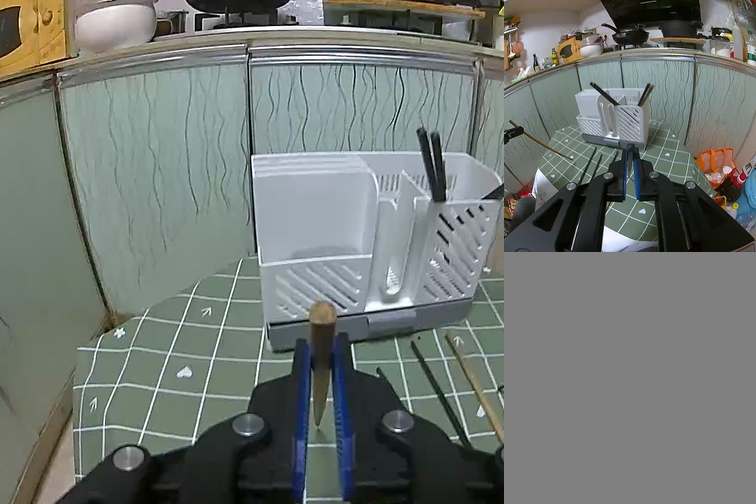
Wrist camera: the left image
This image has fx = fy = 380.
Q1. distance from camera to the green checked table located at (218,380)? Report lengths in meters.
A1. 0.364 meters

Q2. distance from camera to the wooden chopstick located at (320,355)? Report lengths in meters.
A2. 0.113 meters

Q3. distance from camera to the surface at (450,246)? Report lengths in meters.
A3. 0.340 meters

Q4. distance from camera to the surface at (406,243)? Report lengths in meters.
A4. 0.337 meters

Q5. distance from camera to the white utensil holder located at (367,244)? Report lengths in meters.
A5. 0.340 meters

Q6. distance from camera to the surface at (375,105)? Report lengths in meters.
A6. 0.671 meters

